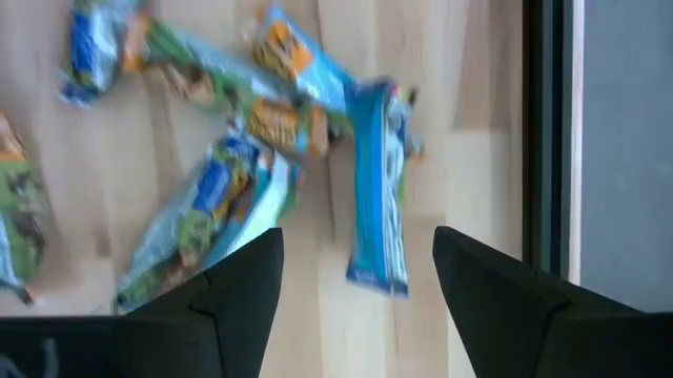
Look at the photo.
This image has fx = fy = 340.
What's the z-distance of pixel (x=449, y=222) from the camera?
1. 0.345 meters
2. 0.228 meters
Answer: 2
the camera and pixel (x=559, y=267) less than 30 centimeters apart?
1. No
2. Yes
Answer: 2
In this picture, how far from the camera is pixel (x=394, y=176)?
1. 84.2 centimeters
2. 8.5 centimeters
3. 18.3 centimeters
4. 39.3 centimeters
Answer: 3
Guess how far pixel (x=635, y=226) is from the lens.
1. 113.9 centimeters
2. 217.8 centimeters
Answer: 1
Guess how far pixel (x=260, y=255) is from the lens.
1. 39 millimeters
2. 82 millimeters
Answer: 2
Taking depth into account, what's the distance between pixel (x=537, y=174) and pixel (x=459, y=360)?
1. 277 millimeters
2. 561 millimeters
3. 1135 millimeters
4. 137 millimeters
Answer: 4
